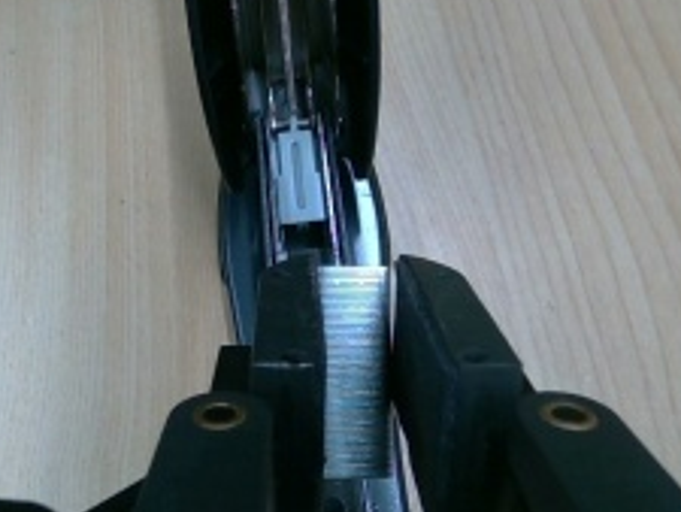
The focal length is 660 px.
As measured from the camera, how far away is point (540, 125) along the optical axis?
9.35 inches

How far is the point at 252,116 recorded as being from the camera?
0.610ft

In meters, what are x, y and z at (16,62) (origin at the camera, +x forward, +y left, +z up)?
(0.247, 0.125, 0.075)

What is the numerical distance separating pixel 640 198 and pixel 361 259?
10.3 cm

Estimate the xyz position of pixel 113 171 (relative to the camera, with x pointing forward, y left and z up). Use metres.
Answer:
(0.227, 0.080, 0.030)

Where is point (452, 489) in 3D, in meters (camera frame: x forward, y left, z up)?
(0.075, -0.013, -0.026)

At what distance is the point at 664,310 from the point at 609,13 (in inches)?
4.74

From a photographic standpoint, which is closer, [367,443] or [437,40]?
[367,443]

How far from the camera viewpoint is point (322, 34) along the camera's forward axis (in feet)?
0.582

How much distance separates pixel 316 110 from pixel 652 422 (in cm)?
13.2

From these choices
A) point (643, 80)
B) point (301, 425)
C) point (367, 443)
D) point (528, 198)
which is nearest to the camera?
point (301, 425)

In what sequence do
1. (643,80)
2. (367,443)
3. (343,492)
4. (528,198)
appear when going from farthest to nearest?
(643,80) → (528,198) → (343,492) → (367,443)

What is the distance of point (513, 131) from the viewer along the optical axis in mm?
236

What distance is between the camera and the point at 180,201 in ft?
0.731

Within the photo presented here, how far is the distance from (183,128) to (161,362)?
0.086 metres

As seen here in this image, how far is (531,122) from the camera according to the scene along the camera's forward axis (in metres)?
0.238

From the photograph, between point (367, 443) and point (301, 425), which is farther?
point (367, 443)

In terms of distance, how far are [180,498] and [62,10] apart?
9.99 inches

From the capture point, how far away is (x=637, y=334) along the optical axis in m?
0.206

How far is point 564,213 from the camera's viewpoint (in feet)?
0.732

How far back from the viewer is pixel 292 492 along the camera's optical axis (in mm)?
76

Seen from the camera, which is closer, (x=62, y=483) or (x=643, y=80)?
(x=62, y=483)
